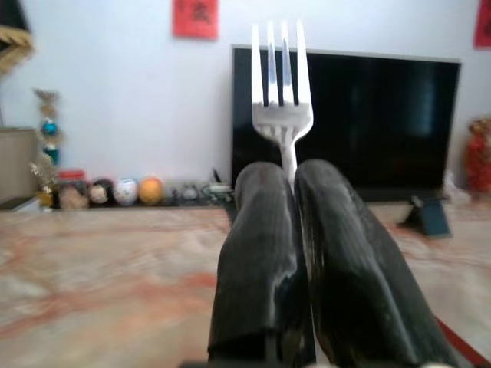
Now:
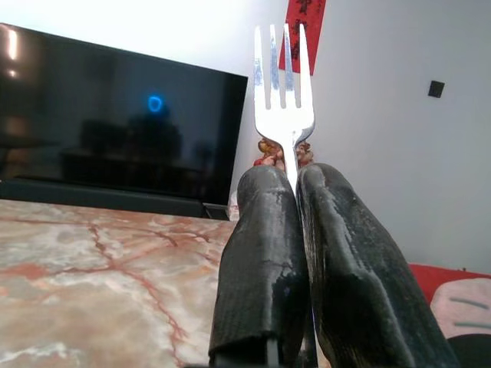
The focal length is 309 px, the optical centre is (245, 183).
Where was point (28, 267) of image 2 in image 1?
[202, 277]
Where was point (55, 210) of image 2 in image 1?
[175, 216]
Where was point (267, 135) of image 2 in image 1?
moved
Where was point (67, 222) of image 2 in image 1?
[196, 227]
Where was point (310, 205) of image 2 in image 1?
on the gripper
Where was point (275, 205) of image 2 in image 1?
moved
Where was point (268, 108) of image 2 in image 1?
moved
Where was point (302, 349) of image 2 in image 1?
on the gripper
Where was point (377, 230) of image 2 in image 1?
on the gripper
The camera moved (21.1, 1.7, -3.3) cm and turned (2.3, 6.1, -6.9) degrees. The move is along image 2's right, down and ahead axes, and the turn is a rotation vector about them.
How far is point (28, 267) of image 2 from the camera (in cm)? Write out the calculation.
Match in image 1: (202, 277)
Lens distortion: small
Corrected for the turn = (202, 277) rotated by (-2.3, -6.1, 6.9) degrees = (155, 285)
Shift in x = 155 - 28 = 127 px
Pixels from centre = 155 - 245 = -90 px
Depth = (focal length × move right - pixels from centre × move ahead) / shift = (309 × 21.1 - (-90) × (-3.3)) / 127 = (6519.9 - 297) / 127 = 6222.9 / 127 = 49.0 cm
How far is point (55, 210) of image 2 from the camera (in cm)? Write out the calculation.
Match in image 1: (175, 216)
Lens distortion: small
Corrected for the turn = (175, 216) rotated by (-2.3, -6.1, 6.9) degrees = (135, 219)
Shift in x = 135 - 55 = 80 px
Pixels from centre = 135 - 245 = -110 px
Depth = (focal length × move right - pixels from centre × move ahead) / shift = (309 × 21.1 - (-110) × (-3.3)) / 80 = (6519.9 - 363) / 80 = 6156.9 / 80 = 77.0 cm
